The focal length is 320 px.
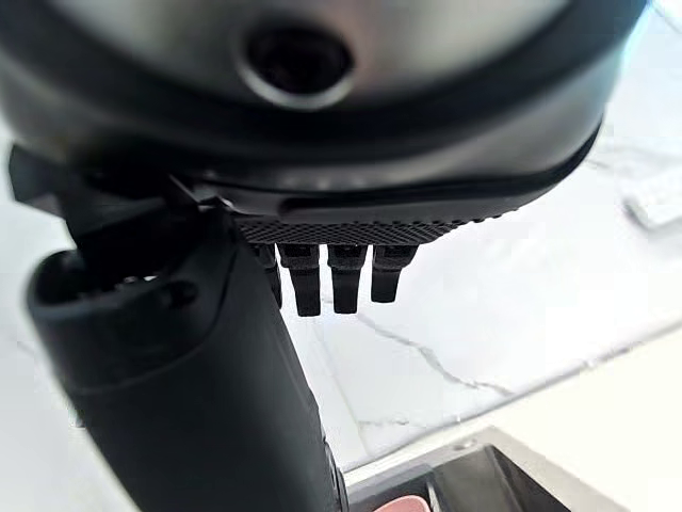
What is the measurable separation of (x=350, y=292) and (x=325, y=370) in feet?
1.51

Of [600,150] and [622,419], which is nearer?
[622,419]

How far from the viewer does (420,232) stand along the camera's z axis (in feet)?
0.31

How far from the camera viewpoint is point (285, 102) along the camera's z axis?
0.169ft

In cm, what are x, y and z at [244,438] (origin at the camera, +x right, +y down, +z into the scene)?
(-1.7, 3.1, 5.7)

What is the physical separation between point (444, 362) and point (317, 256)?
0.48 metres

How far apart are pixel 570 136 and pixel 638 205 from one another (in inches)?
24.37

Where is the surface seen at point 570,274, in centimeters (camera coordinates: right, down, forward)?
(37.2, 1.2, 51.6)

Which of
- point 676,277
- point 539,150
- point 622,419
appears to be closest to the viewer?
point 539,150

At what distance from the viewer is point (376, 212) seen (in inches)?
3.01

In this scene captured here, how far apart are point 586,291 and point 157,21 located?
0.63 metres

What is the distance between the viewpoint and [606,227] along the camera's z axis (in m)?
0.51

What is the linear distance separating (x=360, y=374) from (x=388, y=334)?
0.09 metres

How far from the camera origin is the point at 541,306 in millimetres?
520

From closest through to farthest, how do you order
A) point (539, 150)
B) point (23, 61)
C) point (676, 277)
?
point (23, 61) < point (539, 150) < point (676, 277)

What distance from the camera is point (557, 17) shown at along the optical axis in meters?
0.04

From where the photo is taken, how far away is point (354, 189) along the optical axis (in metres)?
0.07

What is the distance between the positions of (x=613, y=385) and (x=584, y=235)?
0.24m

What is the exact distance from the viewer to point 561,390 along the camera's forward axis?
0.43m

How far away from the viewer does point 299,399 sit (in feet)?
0.24

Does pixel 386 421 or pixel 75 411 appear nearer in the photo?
pixel 75 411

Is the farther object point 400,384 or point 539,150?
point 400,384

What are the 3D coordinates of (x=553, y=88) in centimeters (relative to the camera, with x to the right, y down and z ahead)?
(3.3, -2.8, 5.0)
